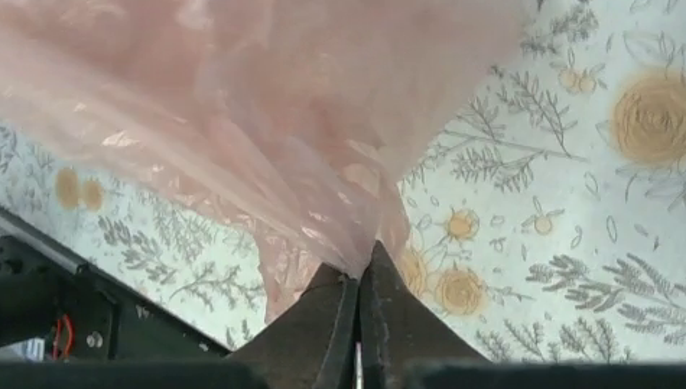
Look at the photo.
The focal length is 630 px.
camera depth of the spot at x=498, y=305: 35 centimetres.
nearer item, the spot at x=546, y=127 vs the spot at x=165, y=15: The spot at x=165, y=15.
the spot at x=165, y=15 to the spot at x=498, y=305 dist: 25 centimetres.
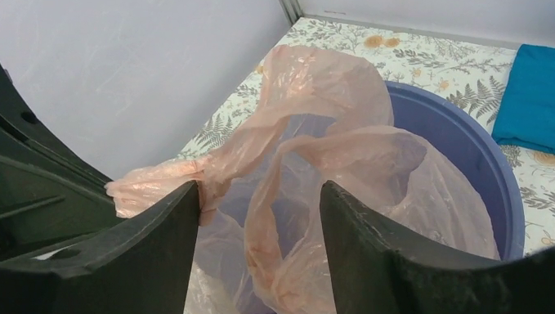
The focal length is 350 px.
camera depth of the spot at x=454, y=139: 28 centimetres.
nearer item, the spot at x=89, y=72 vs the spot at x=492, y=179: The spot at x=492, y=179.
the spot at x=20, y=78 to the spot at x=186, y=150 dist: 34 centimetres.
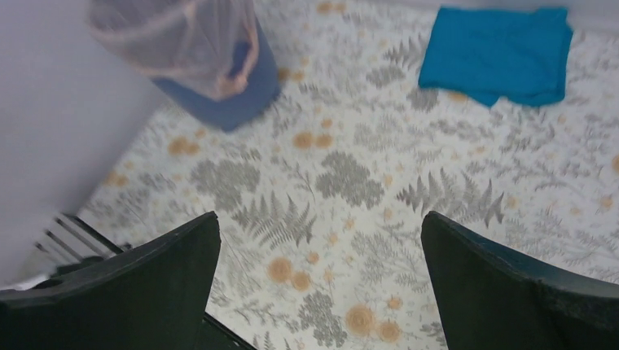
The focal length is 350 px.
camera depth of the spot at x=386, y=42: 70 centimetres.
nearer item, the spot at x=182, y=154 vs the spot at x=519, y=154: The spot at x=519, y=154.
the spot at x=519, y=154 to the spot at x=353, y=31 dist: 42 centimetres.
